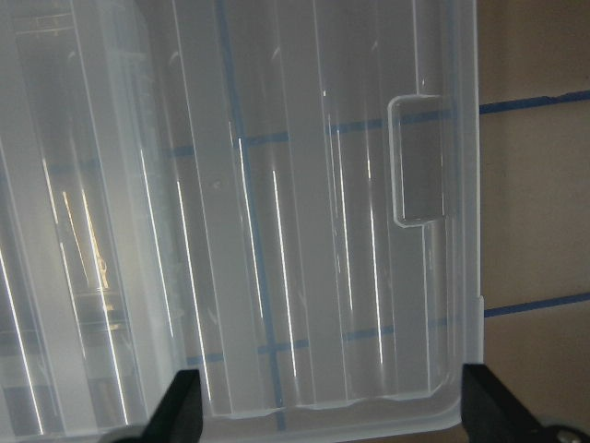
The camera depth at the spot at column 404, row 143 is 47.1 cm.
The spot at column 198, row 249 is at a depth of 47.4 cm.
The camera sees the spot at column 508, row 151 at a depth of 48.3 cm.
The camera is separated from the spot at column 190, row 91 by 44.2 cm.
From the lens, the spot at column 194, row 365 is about 49.9 cm away.
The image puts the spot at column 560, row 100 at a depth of 47.6 cm.
